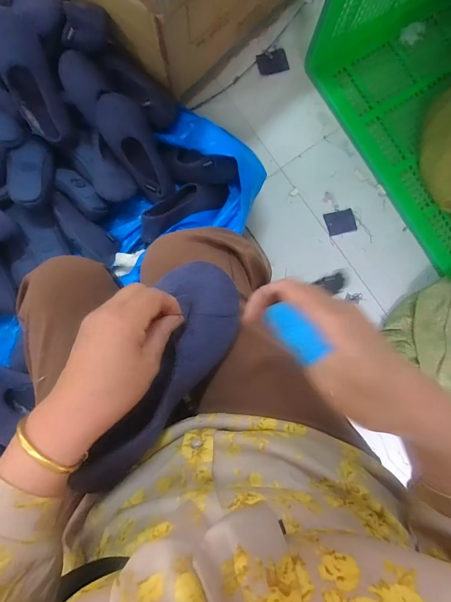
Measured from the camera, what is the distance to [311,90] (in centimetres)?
87.1

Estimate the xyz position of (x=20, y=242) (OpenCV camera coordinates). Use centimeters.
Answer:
(-47.2, -13.6, 73.8)

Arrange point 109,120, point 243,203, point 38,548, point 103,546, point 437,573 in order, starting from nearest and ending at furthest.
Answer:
1. point 437,573
2. point 38,548
3. point 103,546
4. point 243,203
5. point 109,120

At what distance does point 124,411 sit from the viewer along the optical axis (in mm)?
251

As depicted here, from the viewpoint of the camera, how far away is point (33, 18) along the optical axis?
0.629m

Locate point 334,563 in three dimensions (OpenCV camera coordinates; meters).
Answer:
(0.063, 0.152, 0.185)

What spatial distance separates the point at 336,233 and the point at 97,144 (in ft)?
2.114

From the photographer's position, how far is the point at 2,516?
20.3 cm

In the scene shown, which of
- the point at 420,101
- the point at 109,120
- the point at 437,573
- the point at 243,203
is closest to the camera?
the point at 437,573

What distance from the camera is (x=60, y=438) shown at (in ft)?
0.722

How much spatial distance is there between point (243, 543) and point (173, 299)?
0.617ft

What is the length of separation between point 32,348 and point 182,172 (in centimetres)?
58.6

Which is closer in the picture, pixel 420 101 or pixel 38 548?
pixel 38 548

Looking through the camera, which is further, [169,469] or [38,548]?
[169,469]

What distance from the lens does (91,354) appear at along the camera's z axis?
0.234 meters

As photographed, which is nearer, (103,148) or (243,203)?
(243,203)

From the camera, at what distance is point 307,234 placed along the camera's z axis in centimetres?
86.5

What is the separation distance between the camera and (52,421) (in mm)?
226

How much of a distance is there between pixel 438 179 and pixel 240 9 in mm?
631

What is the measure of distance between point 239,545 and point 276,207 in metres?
0.798

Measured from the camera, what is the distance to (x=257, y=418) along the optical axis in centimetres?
32.4

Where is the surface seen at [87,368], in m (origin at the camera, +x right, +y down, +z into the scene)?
(-0.100, 0.049, 0.232)

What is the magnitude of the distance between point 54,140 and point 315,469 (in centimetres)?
85.4
